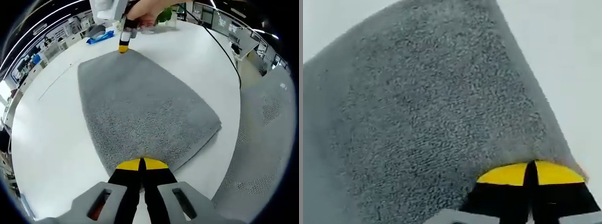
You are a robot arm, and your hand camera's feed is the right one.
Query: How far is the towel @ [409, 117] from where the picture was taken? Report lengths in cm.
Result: 13.5 cm
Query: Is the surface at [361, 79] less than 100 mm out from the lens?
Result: no
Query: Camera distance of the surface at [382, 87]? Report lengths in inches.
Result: 5.7 in
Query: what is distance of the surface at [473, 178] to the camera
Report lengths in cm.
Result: 11.9 cm
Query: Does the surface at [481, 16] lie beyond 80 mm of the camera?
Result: yes
